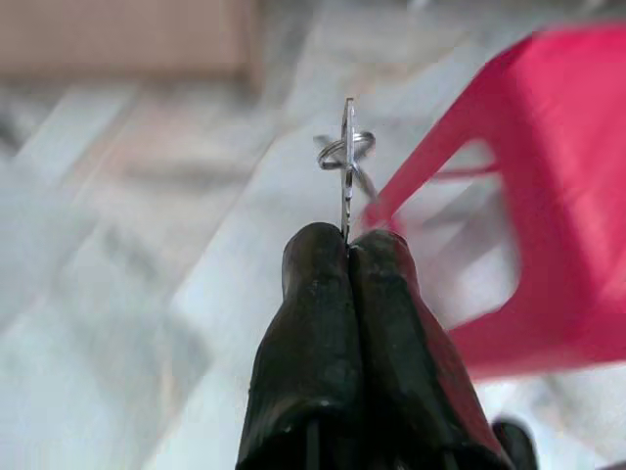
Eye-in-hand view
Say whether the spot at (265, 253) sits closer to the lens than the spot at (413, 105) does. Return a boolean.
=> True
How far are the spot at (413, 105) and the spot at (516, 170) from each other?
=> Roughly 567 millimetres
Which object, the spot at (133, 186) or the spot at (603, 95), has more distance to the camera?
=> The spot at (133, 186)
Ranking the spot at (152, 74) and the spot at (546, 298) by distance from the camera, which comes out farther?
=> The spot at (152, 74)
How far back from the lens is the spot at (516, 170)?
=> Roughly 317 millimetres
